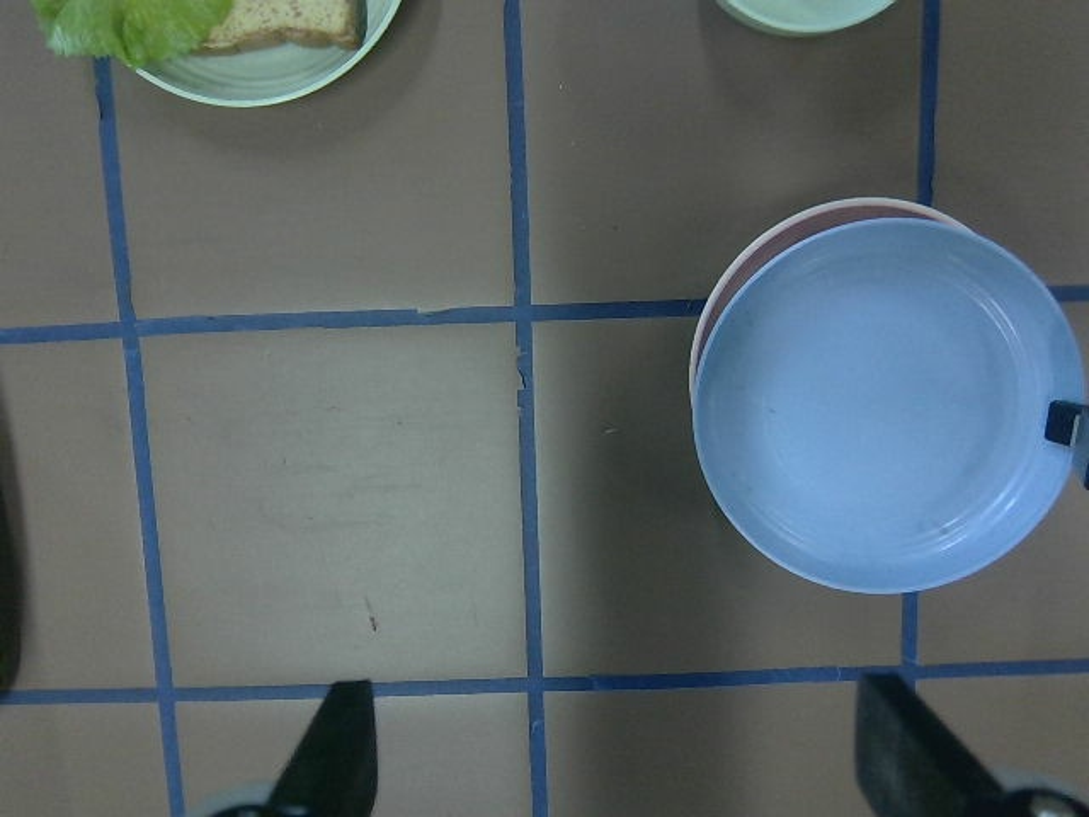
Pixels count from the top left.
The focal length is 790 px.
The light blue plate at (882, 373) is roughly 19.7 cm across.
